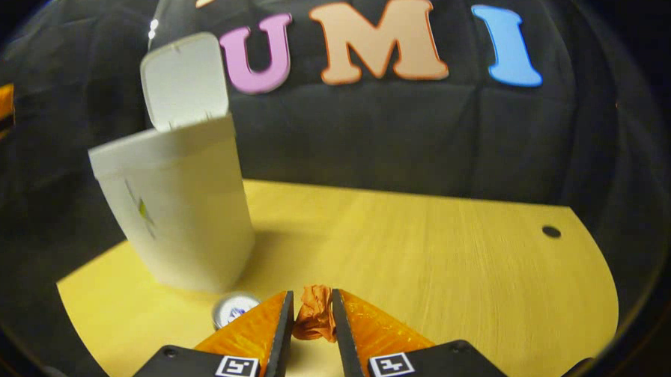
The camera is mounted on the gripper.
How far does the point at (247, 93) lie from the point of view of this shot (m)? Digits only. 0.737
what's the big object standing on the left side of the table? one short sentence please it's a white bin with a flip-up lid.
How far is the point at (457, 353) from me, looking through this camera (m)? Digits only. 0.061
I wonder if the orange-brown crumpled paper located at (315, 316) is further away from the camera than the point at (443, 77). Answer yes or no. No.
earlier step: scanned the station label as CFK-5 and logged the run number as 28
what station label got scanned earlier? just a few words station label CFK-5
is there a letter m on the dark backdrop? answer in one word yes
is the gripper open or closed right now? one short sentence the gripper is closed on something small and crumpled.
Say which is more distant from the camera: the wooden table located at (435, 254) or the bin located at (176, 209). wooden table
